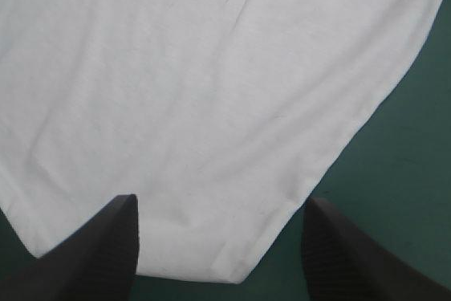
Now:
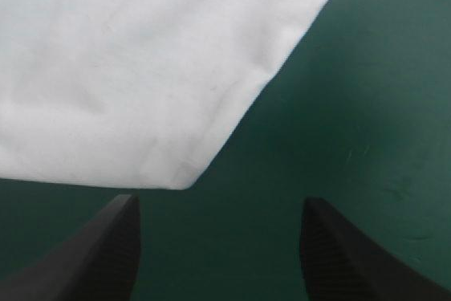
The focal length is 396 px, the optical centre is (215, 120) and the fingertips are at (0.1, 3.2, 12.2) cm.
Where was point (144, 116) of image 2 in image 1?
[217, 228]
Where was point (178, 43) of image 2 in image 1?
[242, 184]
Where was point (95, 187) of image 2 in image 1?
[176, 280]
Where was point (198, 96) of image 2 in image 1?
[252, 217]
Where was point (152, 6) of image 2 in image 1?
[227, 161]
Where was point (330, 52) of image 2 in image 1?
[333, 194]
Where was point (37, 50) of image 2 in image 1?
[150, 183]
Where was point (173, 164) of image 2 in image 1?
[234, 261]
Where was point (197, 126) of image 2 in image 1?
[251, 235]
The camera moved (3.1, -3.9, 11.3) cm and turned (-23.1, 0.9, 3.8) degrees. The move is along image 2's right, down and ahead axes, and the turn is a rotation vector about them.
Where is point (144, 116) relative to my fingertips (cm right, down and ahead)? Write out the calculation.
Same point in image 1: (217, 228)
Lens distortion: small
With the camera's turn undone = (217, 228) rotated by (23.1, -0.9, -3.8) degrees = (212, 65)
Parallax in x = 212 − 144 = 68 px
Pixels from centre = 212 − 215 = -3 px
Depth = (focal length × move right − pixels from centre × move ahead) ÷ parallax = (396 × 3.1 − (-3) × 11.3) ÷ 68 = (1227.6 − (-33.9)) ÷ 68 = 1261.5 ÷ 68 = 18.6 cm
Right of the camera = (x − centre x) × depth ÷ focal length = (144 − 215) × 18.6 ÷ 396 = -3.3 cm
Down from the camera = (y − centre y) × depth ÷ focal length = (116 − 120) × 18.6 ÷ 396 = -0.2 cm
From the fingertips = (right, down, depth) − fingertips = (-3.3, -0.2, 18.6) − (0.1, 3.2, 12.2) = (-3.4, -3.4, 6.4) cm
Is that point where the fingertips would close? no
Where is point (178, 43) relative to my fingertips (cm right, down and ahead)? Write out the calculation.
Same point in image 1: (242, 184)
Lens distortion: small
With the camera's turn undone = (242, 184) rotated by (23.1, -0.9, -3.8) degrees = (235, 20)
Parallax in x = 235 − 178 = 57 px
Pixels from centre = 235 − 215 = 20 px
Depth = (focal length × move right − pixels from centre × move ahead) ÷ parallax = (396 × 3.1 − 20 × 11.3) ÷ 57 = (1227.6 − 226) ÷ 57 = 1001.6 ÷ 57 = 17.6 cm
Right of the camera = (x − centre x) × depth ÷ focal length = (178 − 215) × 17.6 ÷ 396 = -1.6 cm
Down from the camera = (y − centre y) × depth ÷ focal length = (43 − 120) × 17.6 ÷ 396 = -3.4 cm
From the fingertips = (right, down, depth) − fingertips = (-1.6, -3.4, 17.6) − (0.1, 3.2, 12.2) = (-1.7, -6.6, 5.4) cm
Is that point where the fingertips would close? no
